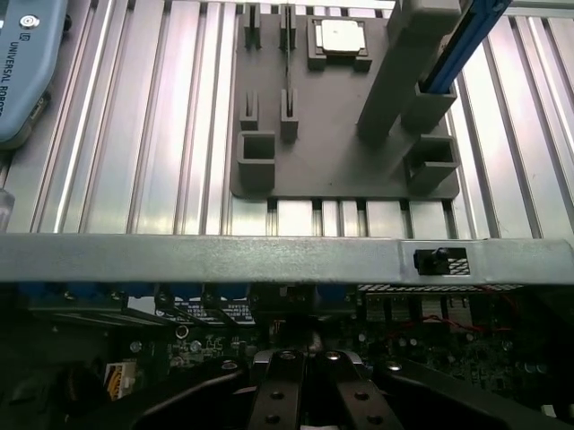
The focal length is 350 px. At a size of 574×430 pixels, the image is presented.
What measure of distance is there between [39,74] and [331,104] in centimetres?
26.8

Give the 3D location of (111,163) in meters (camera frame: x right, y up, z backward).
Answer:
(-0.158, 0.051, -0.319)

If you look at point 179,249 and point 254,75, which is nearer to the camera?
point 179,249

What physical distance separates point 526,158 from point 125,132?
38.9cm

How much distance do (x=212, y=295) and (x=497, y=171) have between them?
309 millimetres

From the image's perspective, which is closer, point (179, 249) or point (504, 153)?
point (179, 249)

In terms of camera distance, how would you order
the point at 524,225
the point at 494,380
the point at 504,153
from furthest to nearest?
1. the point at 504,153
2. the point at 524,225
3. the point at 494,380

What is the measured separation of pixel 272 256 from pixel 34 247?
81 millimetres

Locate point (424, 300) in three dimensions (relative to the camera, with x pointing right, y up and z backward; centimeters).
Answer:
(9.5, -5.6, -24.0)

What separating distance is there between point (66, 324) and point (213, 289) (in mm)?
104

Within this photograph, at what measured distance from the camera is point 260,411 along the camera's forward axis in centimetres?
7.8

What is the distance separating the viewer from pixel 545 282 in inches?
4.84

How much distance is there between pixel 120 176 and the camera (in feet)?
1.031

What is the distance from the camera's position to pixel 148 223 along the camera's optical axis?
0.300 meters

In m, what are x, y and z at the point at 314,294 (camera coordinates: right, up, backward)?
(0.013, -0.033, -0.157)

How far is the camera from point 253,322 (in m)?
0.241

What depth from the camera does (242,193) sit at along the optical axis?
1.018 ft

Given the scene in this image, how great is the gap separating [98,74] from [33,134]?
0.086m

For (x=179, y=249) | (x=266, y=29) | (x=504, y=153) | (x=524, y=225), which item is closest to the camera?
(x=179, y=249)

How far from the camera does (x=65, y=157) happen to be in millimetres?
318

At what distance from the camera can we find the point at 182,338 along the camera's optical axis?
0.816ft

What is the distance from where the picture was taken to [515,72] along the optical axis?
384 millimetres

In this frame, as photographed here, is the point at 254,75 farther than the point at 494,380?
Yes
